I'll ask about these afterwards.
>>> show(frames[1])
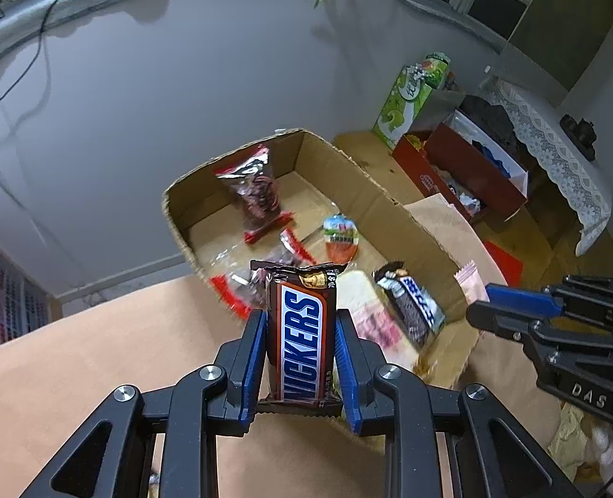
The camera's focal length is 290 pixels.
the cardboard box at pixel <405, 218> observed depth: 25.6 cm
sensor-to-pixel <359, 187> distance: 27.4 cm
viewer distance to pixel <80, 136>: 38.4 cm
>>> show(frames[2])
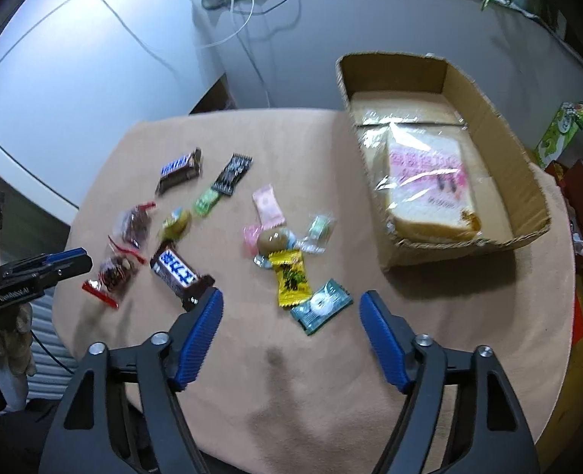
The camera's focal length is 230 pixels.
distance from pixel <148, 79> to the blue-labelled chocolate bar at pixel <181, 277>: 52.4 cm
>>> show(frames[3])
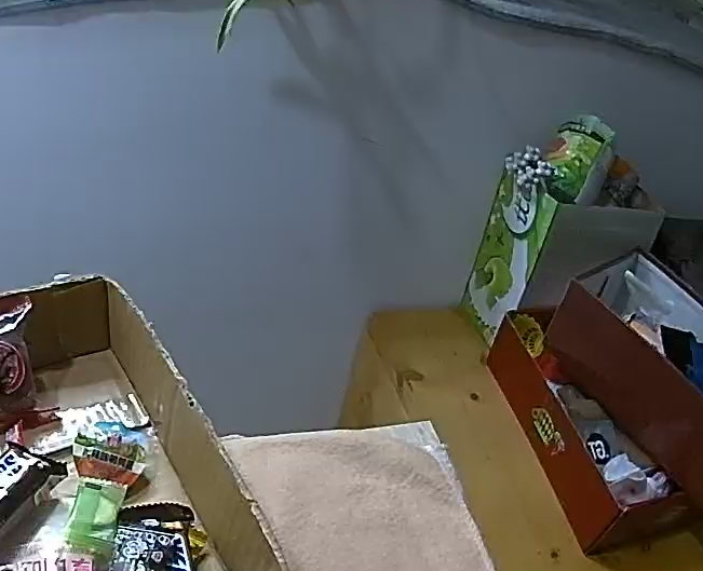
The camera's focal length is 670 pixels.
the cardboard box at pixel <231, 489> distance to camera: 29.5 cm
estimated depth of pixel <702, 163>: 94.1 cm
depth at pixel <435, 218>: 85.2 cm
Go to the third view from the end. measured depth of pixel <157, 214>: 68.6 cm
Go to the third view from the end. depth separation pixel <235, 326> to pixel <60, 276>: 40.5 cm
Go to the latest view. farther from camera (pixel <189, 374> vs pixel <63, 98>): Pixel <189, 374>
